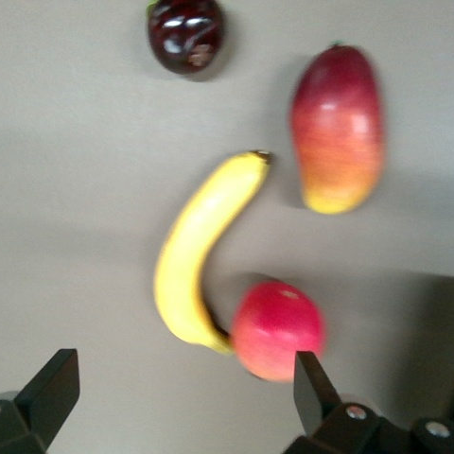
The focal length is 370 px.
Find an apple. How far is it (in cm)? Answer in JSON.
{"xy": [278, 323], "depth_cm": 28.1}
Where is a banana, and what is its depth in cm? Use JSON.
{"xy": [236, 180], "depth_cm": 29.2}
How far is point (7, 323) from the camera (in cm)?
40.4
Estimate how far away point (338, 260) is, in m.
0.330
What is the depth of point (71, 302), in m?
0.384
